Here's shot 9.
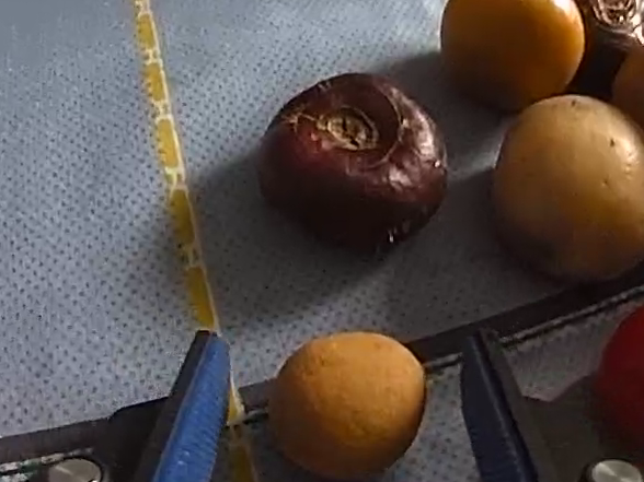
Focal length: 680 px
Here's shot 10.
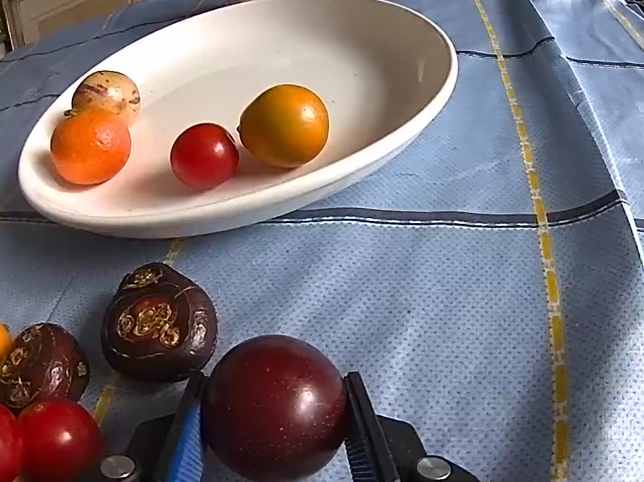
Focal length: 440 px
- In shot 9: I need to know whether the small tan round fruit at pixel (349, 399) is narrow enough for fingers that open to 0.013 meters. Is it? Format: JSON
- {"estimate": false}
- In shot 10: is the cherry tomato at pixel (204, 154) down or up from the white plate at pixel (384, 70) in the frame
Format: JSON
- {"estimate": "down"}
